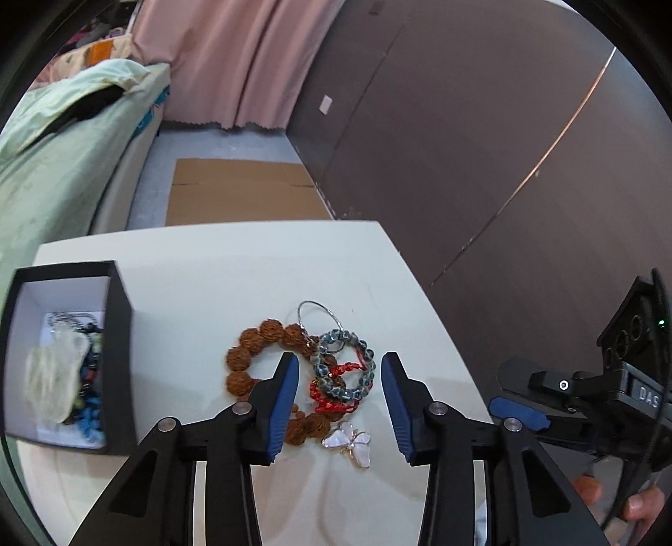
Query: Report the point-to-point distance between pixel column 125, row 222 and pixel column 292, row 343. (Unit: m) Tell me briefly.
Result: Approximately 0.700 meters.
Query: Pixel column 241, row 200 or pixel column 292, row 343: which one is farther away from the camera? Answer in a sentence.
Result: Pixel column 241, row 200 is further.
Query: Let me know the depth of pixel column 323, row 296. (Unit: m) Tell me briefly.
Result: 0.236 meters or so.
Query: Report the depth difference of pixel column 151, row 135 with respect to pixel column 125, row 222. (Unit: m) Tell me briefly.
Result: 0.209 meters behind.
Query: checking depth order, pixel column 537, row 254 or pixel column 432, row 252 nearer the camera? Answer in a sentence.
Result: Pixel column 537, row 254 is closer to the camera.
